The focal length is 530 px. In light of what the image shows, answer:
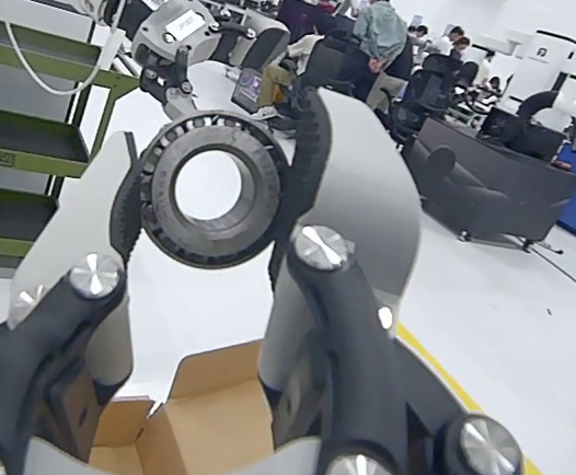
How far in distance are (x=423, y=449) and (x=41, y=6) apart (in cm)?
174.5

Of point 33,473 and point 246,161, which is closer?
point 33,473

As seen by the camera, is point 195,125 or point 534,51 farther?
point 534,51

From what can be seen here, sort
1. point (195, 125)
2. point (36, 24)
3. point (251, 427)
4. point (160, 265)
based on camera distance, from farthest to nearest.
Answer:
point (160, 265) → point (36, 24) → point (251, 427) → point (195, 125)

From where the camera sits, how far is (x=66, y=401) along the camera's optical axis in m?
0.081

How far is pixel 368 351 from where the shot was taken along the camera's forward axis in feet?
0.260

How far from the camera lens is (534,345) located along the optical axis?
2.781 m

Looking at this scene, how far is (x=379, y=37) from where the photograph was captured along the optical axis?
3583mm

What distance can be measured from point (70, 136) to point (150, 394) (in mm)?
1210

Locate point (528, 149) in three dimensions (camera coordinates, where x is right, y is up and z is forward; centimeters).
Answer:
(149.0, 55.4, 348.4)

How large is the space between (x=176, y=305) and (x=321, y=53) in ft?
8.320

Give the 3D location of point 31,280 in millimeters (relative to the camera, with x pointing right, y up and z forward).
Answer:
(-43, -8, 85)

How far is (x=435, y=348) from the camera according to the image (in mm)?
2420

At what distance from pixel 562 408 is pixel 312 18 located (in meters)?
2.952

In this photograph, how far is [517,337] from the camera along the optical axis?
2.783 metres

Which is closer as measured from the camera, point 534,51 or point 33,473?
point 33,473

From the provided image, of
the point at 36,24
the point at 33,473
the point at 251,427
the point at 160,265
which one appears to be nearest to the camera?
the point at 33,473

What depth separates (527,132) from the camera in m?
3.433

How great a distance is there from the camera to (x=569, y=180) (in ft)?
11.532

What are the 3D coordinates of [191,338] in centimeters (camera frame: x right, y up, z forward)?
(-31.6, -32.2, 171.9)

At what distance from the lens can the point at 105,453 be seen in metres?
0.598

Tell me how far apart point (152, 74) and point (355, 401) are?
382 mm

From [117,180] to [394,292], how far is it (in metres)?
0.058
